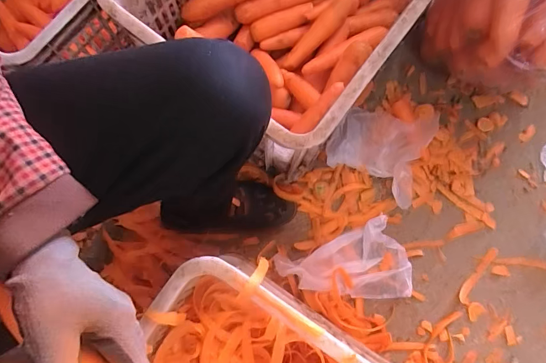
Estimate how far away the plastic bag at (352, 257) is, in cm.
63.8
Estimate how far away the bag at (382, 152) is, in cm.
67.6
